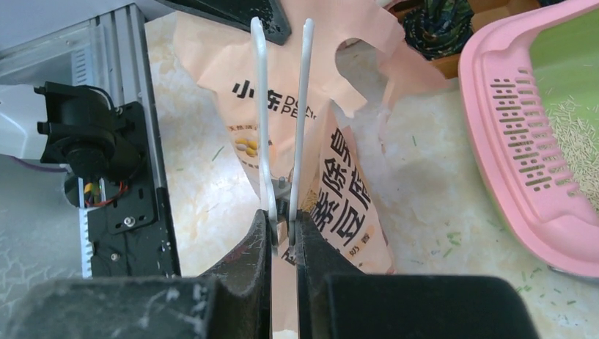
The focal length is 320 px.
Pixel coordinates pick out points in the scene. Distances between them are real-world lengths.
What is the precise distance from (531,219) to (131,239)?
0.46 meters

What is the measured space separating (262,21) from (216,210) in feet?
0.96

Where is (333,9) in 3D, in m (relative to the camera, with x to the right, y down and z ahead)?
(0.019, -0.088, 0.175)

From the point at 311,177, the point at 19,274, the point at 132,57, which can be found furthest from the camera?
the point at 132,57

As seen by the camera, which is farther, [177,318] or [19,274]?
[19,274]

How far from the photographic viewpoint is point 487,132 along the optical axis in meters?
0.32

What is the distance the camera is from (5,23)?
542 millimetres

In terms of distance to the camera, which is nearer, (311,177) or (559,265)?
(311,177)

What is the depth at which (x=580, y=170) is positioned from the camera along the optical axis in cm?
36.7

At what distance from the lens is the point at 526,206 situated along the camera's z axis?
0.941 ft

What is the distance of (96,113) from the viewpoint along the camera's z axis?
36.3 centimetres

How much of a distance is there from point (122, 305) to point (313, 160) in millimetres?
160

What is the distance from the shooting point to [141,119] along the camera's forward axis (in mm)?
484

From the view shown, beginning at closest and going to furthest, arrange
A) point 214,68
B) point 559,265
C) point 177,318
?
point 177,318
point 214,68
point 559,265

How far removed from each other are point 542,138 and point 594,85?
0.590 feet

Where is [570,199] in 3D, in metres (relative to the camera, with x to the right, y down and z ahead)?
(0.244, 0.027, 0.282)

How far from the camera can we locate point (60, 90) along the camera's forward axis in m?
0.34

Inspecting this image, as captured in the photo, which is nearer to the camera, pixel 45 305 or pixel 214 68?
pixel 45 305

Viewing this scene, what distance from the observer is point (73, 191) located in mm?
466

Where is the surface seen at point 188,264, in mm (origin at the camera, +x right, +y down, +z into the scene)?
(-145, 124, 410)

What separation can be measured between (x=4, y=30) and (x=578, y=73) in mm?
895

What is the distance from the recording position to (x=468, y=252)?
364mm

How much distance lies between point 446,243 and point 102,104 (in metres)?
0.44
